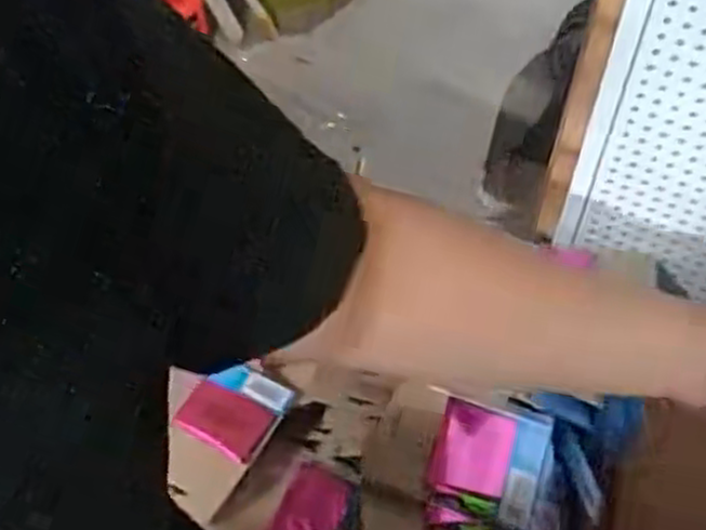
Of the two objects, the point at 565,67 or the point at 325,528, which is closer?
the point at 325,528

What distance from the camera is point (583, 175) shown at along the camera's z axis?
33.03 inches

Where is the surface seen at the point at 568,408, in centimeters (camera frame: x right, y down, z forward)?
(20.0, 13.3, 74.5)

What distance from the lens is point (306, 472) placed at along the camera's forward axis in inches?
31.24

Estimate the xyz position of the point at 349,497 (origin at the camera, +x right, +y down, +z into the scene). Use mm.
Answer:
(-3, 227, 780)

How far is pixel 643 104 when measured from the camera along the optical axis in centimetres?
73.5

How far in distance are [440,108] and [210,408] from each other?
1102mm

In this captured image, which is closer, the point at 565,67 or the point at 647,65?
the point at 647,65

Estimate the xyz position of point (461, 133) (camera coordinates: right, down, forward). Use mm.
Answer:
(235, -285, 1731)

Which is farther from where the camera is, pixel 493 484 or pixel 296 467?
pixel 296 467

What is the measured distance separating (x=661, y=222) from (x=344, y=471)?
0.408 m

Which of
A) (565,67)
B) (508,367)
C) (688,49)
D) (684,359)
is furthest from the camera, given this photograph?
(565,67)

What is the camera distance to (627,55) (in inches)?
27.89

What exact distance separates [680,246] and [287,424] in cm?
44.3

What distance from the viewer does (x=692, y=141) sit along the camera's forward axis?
73.1 centimetres

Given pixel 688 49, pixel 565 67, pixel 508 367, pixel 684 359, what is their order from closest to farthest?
pixel 684 359 < pixel 688 49 < pixel 508 367 < pixel 565 67

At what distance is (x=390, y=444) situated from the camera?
78.0 cm

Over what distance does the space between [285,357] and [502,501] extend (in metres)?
0.254

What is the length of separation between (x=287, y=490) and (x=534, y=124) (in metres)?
1.087

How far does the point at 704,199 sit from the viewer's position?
0.771 meters

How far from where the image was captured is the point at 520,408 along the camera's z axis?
0.745 m

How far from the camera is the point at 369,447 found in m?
0.788

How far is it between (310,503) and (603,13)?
0.531 metres
